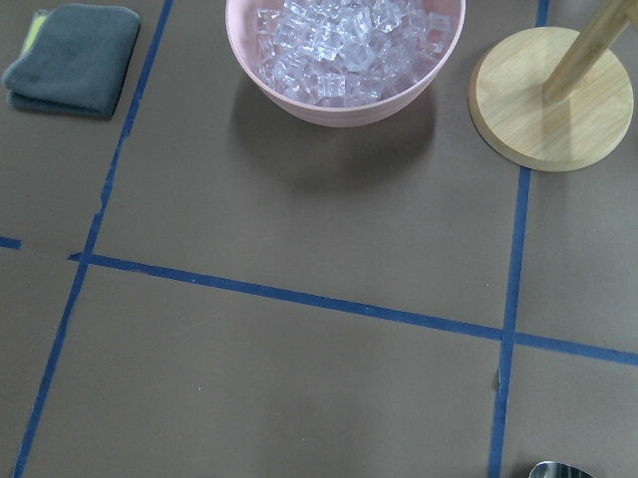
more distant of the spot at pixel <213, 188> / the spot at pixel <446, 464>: The spot at pixel <213, 188>
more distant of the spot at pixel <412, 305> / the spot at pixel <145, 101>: The spot at pixel <145, 101>
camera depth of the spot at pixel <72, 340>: 427 mm
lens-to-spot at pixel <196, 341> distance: 417 mm
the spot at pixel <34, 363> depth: 425 mm
